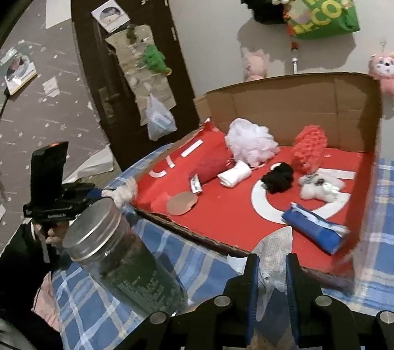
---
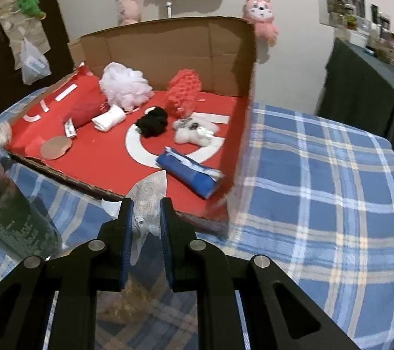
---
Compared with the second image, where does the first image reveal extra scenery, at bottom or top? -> top
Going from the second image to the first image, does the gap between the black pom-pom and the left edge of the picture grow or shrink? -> grow
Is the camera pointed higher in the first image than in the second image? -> yes
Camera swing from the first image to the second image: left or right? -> right
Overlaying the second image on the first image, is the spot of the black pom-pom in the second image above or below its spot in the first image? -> above
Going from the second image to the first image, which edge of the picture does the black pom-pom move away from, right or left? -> left
